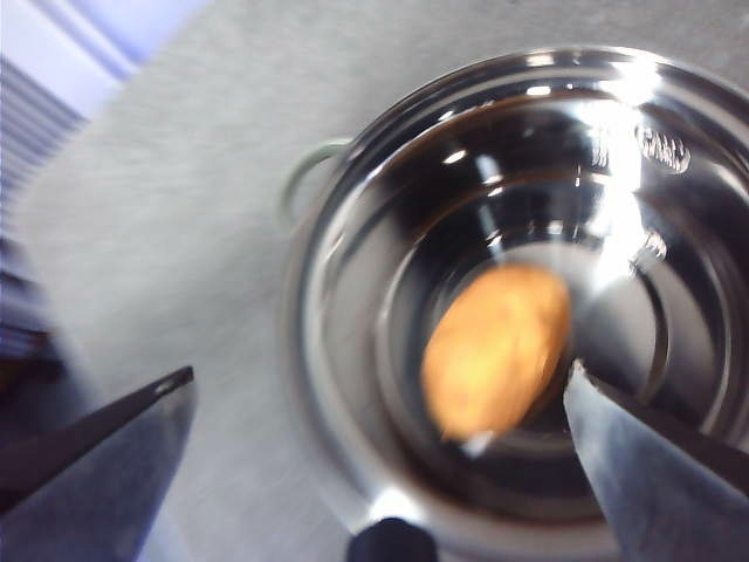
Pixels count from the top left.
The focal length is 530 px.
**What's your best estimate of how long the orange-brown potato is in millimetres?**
97 mm

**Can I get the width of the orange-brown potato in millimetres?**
61 mm

